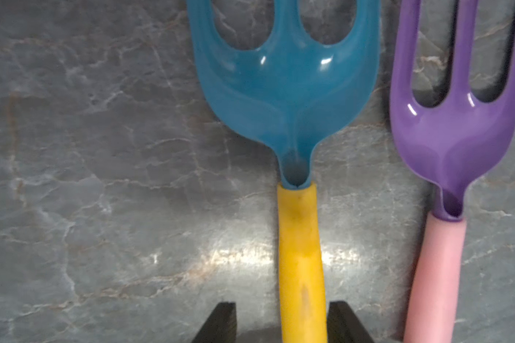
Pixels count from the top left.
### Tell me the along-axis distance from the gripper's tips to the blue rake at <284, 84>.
Projected onto the approach axis, the distance from the fingertips to the blue rake at <284, 84> comes to 4.5 centimeters.

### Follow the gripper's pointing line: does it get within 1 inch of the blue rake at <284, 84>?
No

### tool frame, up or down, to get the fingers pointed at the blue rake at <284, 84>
To aim directly at the blue rake at <284, 84>, the end effector must shift, in its own frame, up.

